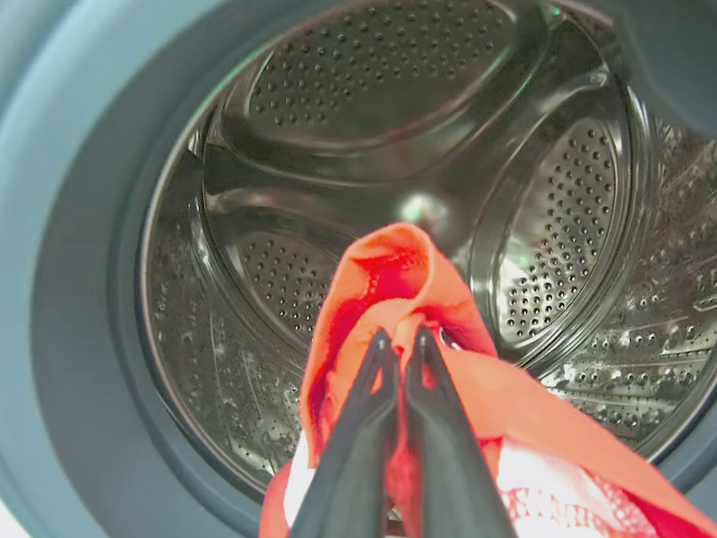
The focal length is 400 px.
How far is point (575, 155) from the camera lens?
36.7 cm

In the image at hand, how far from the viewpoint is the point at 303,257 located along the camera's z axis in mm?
424

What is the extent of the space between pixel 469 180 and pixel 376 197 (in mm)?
96

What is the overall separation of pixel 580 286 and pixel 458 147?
0.635 ft

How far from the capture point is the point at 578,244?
394 mm

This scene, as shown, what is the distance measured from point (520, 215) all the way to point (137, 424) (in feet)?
1.182

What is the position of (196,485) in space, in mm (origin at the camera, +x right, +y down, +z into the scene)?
(-82, 111, 215)

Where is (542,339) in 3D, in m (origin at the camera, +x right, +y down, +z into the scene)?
(0.197, 0.076, 0.411)

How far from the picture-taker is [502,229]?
16.06 inches

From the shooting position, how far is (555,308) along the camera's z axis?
0.407 meters

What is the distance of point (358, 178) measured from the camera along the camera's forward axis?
0.401m

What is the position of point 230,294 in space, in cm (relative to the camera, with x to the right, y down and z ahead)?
(-12.0, 2.4, 40.0)

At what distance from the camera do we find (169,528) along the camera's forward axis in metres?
0.183

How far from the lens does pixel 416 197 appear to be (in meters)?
0.407

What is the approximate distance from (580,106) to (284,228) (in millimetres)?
307

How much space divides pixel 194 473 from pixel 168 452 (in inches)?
0.79

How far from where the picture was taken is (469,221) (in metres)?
0.411

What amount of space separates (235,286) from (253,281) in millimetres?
20
